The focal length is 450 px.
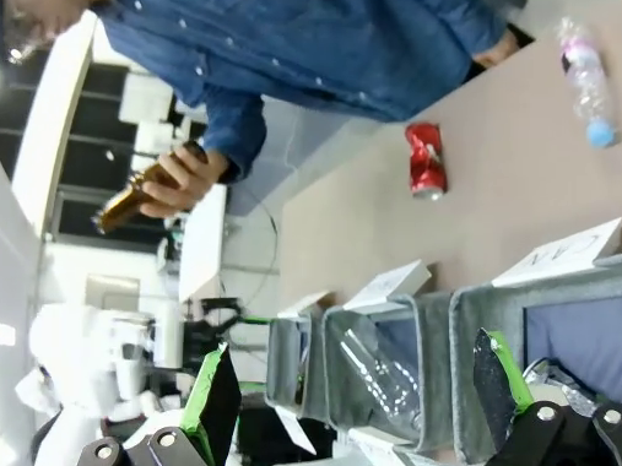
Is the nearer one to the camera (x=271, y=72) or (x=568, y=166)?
(x=568, y=166)

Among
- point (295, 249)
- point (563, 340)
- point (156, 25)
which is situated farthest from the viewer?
point (295, 249)

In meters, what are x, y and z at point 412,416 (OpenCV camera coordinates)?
(0.161, 0.290, 0.657)

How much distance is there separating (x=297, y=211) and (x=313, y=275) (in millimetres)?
232

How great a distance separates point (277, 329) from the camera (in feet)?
3.282

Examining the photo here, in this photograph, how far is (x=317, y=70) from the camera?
67.7cm

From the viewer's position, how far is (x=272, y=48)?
0.641 metres

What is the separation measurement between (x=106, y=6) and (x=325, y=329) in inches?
25.94

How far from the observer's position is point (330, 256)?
3.281ft

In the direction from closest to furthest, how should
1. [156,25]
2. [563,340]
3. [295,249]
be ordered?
1. [563,340]
2. [156,25]
3. [295,249]

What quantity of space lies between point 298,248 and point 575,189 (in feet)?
2.615

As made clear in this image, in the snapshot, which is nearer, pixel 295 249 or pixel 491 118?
pixel 491 118

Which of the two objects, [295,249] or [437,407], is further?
[295,249]

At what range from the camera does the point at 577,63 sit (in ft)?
1.385

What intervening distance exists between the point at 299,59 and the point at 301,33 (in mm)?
45

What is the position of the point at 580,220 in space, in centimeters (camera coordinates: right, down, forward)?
(31.0, -1.7, 45.2)

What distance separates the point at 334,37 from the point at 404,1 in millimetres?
122

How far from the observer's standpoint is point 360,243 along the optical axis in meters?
0.896

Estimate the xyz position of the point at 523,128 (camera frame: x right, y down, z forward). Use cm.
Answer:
(28.3, -14.3, 54.6)

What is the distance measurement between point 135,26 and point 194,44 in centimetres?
10.4

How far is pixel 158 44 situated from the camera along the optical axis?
2.168ft

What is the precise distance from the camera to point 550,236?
0.490 m

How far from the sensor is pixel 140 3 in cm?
58.5
